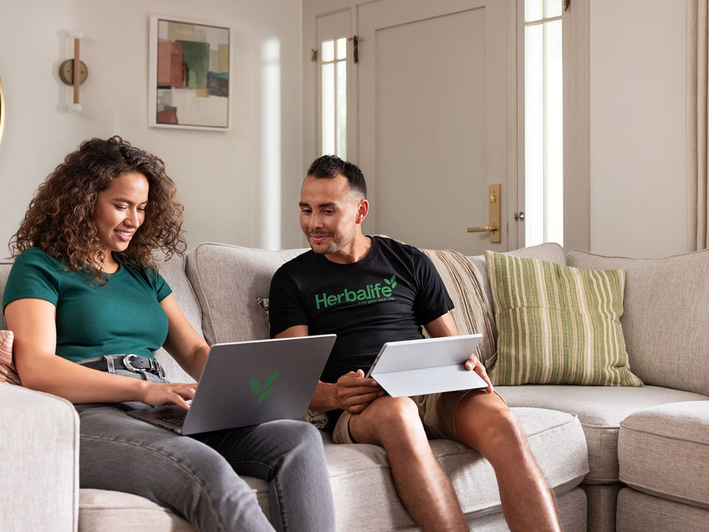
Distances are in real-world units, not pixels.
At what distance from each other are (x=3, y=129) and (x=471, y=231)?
2.12 meters

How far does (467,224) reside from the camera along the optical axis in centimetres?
388

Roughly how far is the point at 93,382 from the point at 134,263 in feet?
1.37

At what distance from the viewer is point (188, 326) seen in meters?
1.98

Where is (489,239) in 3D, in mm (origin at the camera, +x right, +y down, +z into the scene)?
(628, -122, 3802)

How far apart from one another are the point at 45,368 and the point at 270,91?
9.97ft

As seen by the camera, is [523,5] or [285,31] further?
[285,31]

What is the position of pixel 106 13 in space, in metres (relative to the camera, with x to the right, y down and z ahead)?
(-1.15, -1.18, 3.84)

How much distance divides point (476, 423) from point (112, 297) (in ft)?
2.72

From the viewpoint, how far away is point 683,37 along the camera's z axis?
3144mm

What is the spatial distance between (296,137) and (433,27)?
98 cm

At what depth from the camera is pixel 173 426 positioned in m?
1.53

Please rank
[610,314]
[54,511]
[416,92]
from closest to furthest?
[54,511]
[610,314]
[416,92]

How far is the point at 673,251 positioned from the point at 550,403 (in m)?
1.26

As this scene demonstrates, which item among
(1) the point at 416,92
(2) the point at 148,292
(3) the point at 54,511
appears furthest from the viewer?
(1) the point at 416,92

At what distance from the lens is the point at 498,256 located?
2.68 metres

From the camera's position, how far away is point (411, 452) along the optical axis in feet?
5.43

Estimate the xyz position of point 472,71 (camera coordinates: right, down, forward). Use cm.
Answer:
(56, -91, 385)

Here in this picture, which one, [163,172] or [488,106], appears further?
[488,106]

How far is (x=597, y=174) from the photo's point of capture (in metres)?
3.43

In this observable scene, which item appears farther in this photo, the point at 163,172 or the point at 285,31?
the point at 285,31

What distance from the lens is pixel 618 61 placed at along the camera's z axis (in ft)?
11.0

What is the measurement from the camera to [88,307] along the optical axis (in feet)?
5.58
